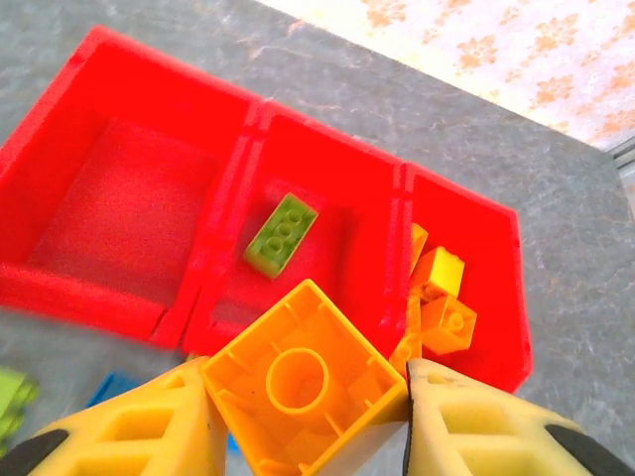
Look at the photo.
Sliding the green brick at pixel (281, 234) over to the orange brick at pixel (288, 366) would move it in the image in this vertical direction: down.
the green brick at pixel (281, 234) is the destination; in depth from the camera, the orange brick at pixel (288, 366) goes farther
